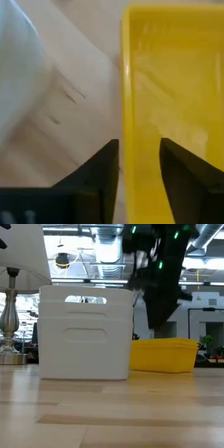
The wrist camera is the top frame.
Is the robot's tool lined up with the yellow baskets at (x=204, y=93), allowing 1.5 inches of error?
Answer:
No.
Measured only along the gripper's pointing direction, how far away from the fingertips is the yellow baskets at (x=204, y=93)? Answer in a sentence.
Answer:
The along-axis distance from the fingertips to the yellow baskets at (x=204, y=93) works out to 10.1 centimeters.
